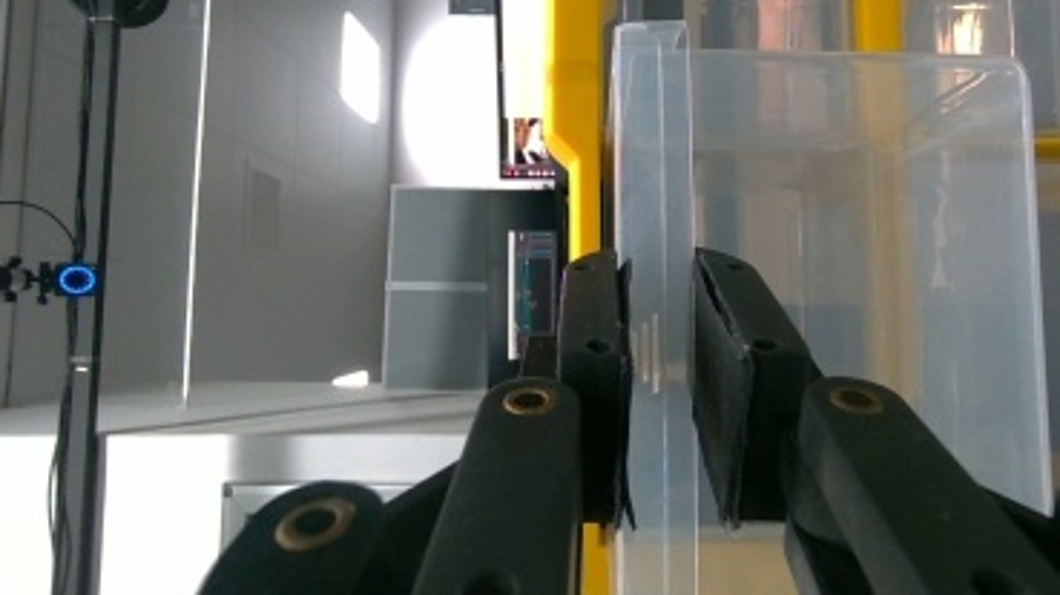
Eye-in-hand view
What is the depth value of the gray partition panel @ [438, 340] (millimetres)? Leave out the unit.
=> 1847
